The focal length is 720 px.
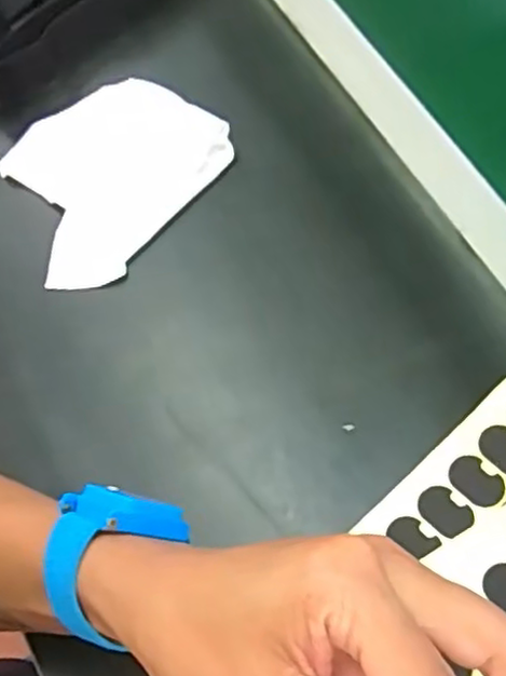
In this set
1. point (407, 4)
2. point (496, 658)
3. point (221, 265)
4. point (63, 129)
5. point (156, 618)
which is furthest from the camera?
point (407, 4)

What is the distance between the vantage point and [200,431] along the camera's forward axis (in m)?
0.386

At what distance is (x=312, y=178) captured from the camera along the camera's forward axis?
464mm

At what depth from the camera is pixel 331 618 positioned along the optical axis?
0.552 feet

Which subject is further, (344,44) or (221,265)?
(344,44)

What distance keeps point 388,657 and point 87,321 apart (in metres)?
0.315

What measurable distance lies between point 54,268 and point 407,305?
20.6 centimetres

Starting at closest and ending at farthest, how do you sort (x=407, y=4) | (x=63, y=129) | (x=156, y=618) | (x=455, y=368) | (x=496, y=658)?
(x=496, y=658), (x=156, y=618), (x=455, y=368), (x=63, y=129), (x=407, y=4)

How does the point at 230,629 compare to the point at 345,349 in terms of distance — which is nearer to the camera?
the point at 230,629

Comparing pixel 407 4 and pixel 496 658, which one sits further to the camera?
pixel 407 4

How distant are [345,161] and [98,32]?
0.191 m

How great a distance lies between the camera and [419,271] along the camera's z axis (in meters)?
0.420

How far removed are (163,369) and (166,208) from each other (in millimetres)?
107

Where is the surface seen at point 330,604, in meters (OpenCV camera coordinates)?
(0.019, 0.066, 0.169)

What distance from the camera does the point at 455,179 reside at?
440mm

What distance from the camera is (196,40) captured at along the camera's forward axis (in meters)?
0.532

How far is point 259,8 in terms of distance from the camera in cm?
53.4

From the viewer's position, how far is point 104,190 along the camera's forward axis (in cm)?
47.7

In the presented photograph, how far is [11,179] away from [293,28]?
0.206 meters

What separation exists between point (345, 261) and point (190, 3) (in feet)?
0.739

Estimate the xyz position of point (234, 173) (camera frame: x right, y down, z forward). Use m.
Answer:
(-0.008, -0.094, 0.473)

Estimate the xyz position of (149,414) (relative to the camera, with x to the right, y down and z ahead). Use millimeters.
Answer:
(-54, 44, 398)

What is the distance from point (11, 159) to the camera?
19.55 inches
